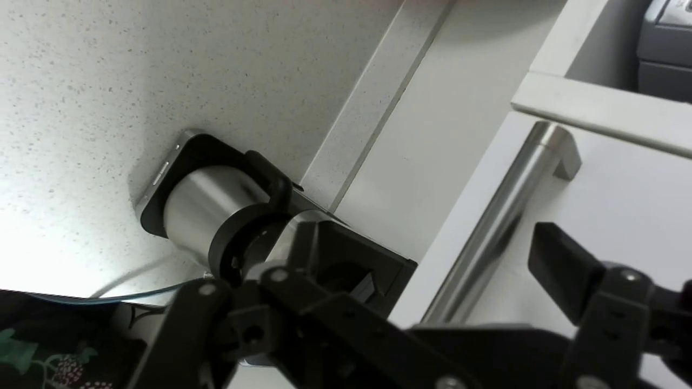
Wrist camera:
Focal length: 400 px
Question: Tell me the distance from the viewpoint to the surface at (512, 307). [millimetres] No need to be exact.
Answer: 201 mm

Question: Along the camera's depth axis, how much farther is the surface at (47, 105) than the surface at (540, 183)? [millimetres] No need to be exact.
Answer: 313 mm

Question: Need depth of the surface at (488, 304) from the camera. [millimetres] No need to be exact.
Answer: 206 mm

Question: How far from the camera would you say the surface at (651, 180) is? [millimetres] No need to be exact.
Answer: 171 mm

